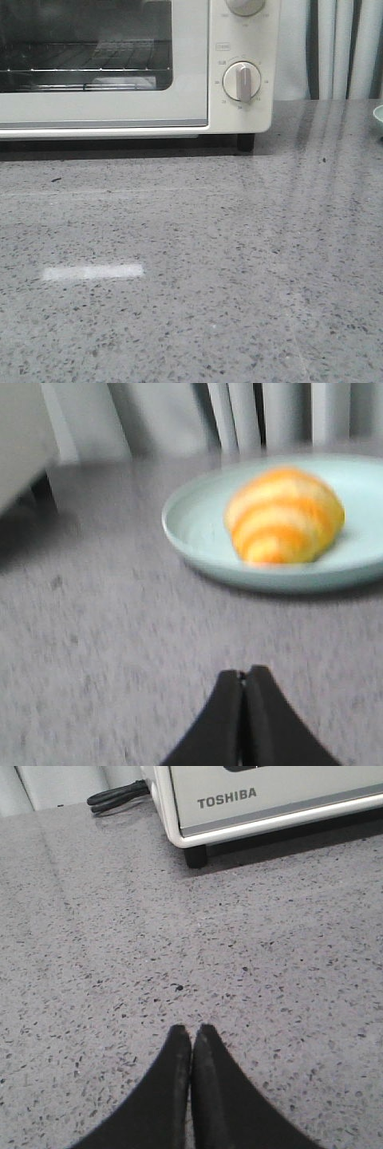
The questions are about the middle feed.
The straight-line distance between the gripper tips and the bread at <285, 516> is 7in.
